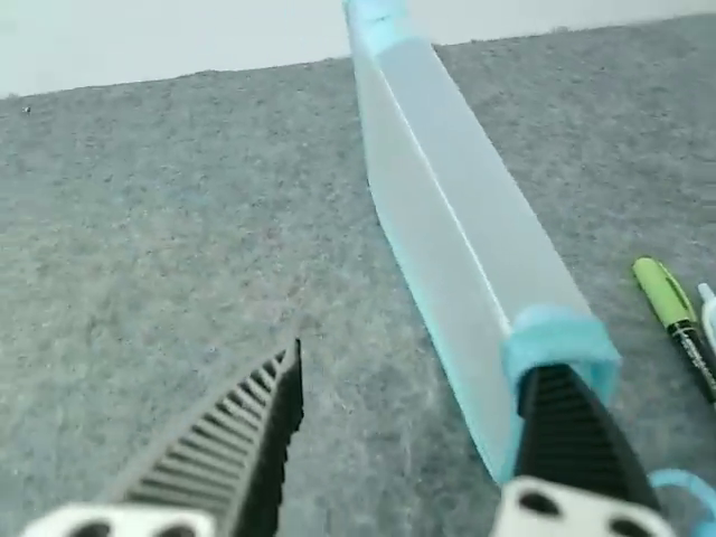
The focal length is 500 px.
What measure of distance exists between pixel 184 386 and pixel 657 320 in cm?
23.9

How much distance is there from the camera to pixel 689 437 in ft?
0.71

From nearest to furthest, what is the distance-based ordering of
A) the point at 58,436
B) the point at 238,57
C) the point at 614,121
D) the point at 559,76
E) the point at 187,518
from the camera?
the point at 187,518, the point at 58,436, the point at 614,121, the point at 559,76, the point at 238,57

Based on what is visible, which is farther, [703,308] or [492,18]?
[492,18]

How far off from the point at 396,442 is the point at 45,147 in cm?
35.2

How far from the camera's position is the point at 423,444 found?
0.23 m

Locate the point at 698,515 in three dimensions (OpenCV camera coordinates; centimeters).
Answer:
(13.6, 9.8, 19.9)

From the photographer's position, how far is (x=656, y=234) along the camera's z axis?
28.9 cm

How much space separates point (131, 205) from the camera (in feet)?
1.12

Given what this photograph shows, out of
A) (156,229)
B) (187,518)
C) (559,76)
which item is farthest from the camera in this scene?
(559,76)

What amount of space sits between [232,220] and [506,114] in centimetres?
21.1

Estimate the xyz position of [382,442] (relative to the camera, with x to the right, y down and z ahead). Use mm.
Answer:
(12, 78, 227)

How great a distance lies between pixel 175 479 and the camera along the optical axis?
8.3 centimetres

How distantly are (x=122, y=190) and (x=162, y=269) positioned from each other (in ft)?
0.28

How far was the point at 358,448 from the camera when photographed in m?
0.23

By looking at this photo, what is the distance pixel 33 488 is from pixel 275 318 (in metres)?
0.13

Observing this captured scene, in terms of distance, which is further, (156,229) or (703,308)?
(156,229)

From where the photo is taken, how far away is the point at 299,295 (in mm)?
281

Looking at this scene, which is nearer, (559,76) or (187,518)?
(187,518)

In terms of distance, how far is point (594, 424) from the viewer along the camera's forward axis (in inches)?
3.68

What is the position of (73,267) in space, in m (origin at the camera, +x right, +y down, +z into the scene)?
(-0.172, -0.001, 0.309)

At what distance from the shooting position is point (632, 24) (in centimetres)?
43.1

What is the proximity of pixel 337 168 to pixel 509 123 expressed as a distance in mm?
128
